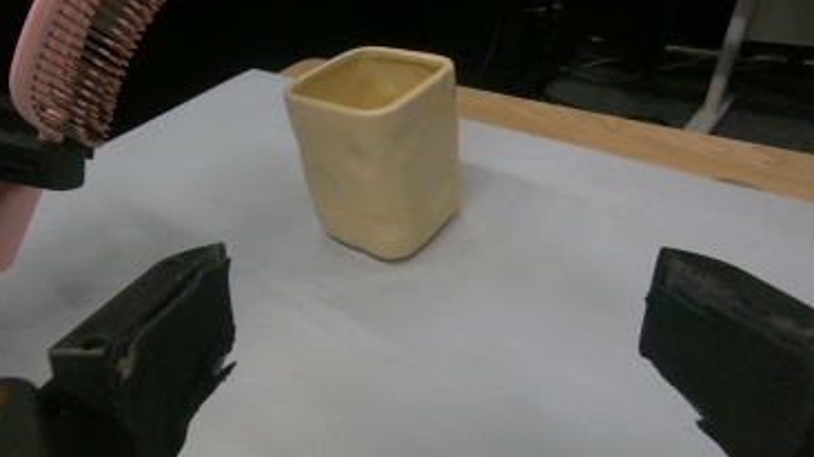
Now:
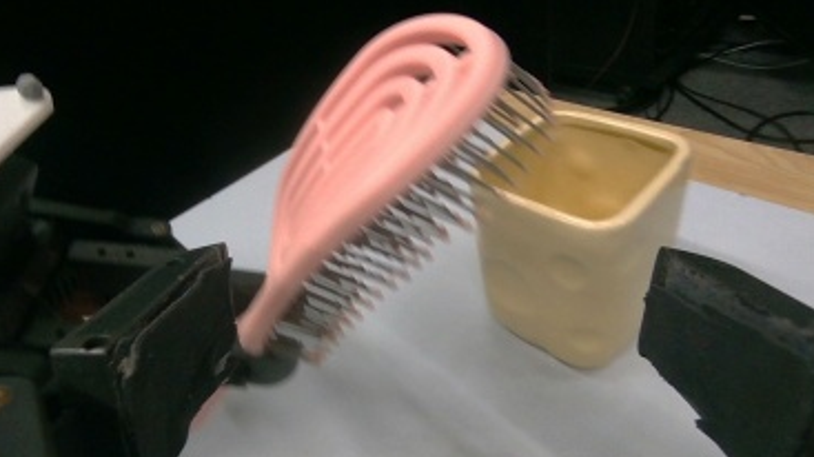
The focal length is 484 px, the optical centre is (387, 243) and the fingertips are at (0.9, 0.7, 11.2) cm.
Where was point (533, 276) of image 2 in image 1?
[338, 173]
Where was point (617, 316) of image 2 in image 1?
[408, 202]
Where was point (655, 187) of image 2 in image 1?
[420, 88]
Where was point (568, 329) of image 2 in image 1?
[372, 220]
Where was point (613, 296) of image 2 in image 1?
[398, 180]
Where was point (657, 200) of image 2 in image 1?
[421, 96]
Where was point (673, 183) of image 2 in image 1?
[434, 85]
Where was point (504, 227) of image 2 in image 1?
[310, 131]
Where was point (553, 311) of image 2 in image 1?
[358, 204]
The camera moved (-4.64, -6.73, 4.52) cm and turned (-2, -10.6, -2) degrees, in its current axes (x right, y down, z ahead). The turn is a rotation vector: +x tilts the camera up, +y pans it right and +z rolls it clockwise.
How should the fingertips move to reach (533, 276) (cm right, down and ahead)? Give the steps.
Match in image 1: (338, 173)
Lens distortion: small
Corrected for the turn = (338, 173) rotated by (2, 10.6, 2) degrees = (431, 156)
Shift in y = 156 − 276 = -120 px
Pixels from centre = 156 − 243 = -87 px
Depth = (focal length × move down − pixels from centre × move ahead) ÷ shift = (484 × (-6.73) − (-87) × 4.52) ÷ (-120) = (-3257.32 − (-393.24)) ÷ (-120) = -2864.08 ÷ (-120) = 23.9 cm
Right of the camera = (x − centre x) × depth ÷ focal length = (533 − 387) × 23.9 ÷ 484 = 7.2 cm
Down from the camera = (y − centre y) × depth ÷ focal length = (276 − 243) × 23.9 ÷ 484 = 1.6 cm
Offset = (right, down, depth) − fingertips = (7.2, 1.6, 23.9) − (0.9, 0.7, 11.2) = (6.3, 0.9, 12.7) cm
If I closed now, would that point be between the fingertips? no
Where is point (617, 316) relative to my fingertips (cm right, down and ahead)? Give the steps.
Match in image 1: (408, 202)
Lens distortion: small
Corrected for the turn = (408, 202) rotated by (2, 10.6, 2) degrees = (502, 186)
Shift in y = 186 − 316 = -130 px
Pixels from centre = 186 − 243 = -57 px
Depth = (focal length × move down − pixels from centre × move ahead) ÷ shift = (484 × (-6.73) − (-57) × 4.52) ÷ (-130) = (-3257.32 − (-257.64)) ÷ (-130) = -2999.68 ÷ (-130) = 23.1 cm
Right of the camera = (x − centre x) × depth ÷ focal length = (617 − 387) × 23.1 ÷ 484 = 11.0 cm
Down from the camera = (y − centre y) × depth ÷ focal length = (316 − 243) × 23.1 ÷ 484 = 3.5 cm
Offset = (right, down, depth) − fingertips = (11.0, 3.5, 23.1) − (0.9, 0.7, 11.2) = (10.1, 2.8, 11.9) cm
If I closed now, would that point be between the fingertips? no
